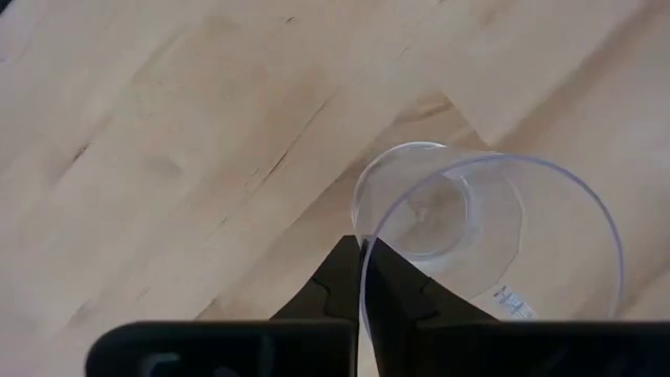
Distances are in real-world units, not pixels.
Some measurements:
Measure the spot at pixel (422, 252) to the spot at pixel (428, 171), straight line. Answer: 43 millimeters
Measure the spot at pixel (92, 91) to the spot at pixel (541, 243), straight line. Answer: 252 millimeters
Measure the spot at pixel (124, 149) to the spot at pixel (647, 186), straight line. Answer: 289 millimeters
